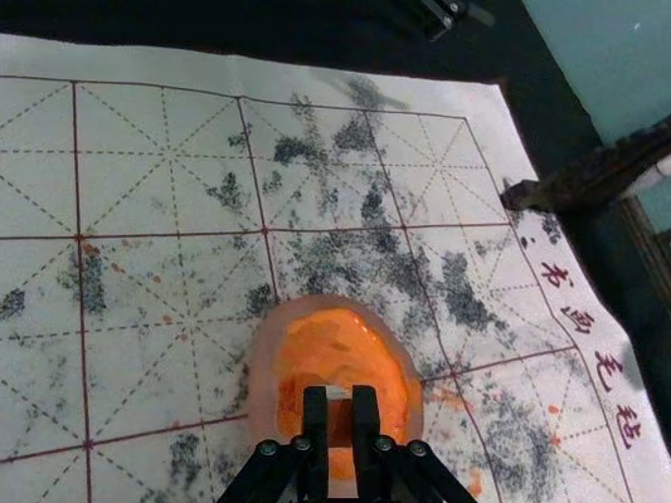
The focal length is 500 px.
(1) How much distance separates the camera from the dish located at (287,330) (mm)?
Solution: 252
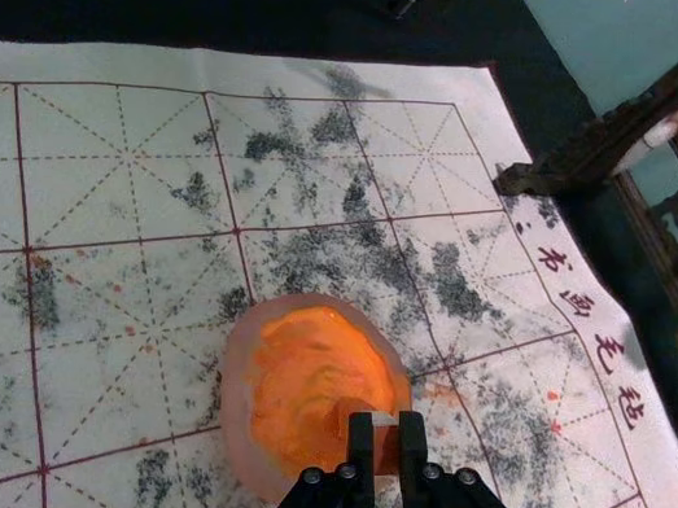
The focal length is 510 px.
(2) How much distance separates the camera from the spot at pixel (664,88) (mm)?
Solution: 298
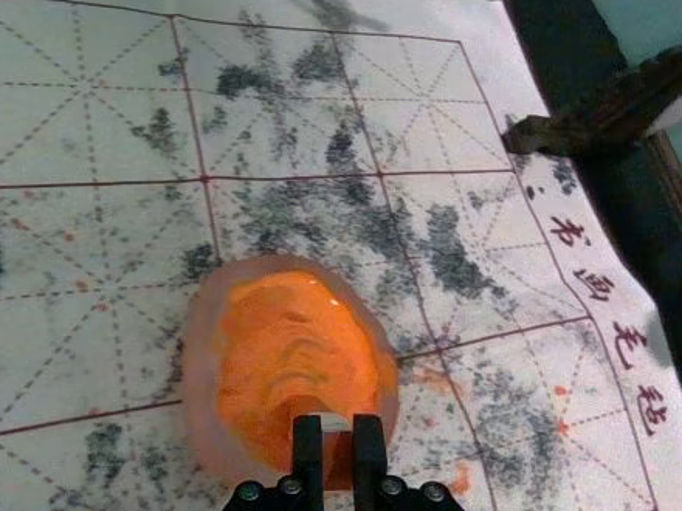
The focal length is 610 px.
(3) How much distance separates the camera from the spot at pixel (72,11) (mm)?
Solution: 289
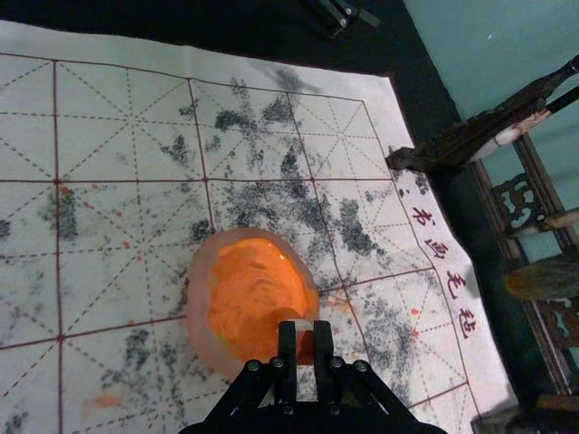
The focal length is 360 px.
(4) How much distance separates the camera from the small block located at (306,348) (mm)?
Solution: 158
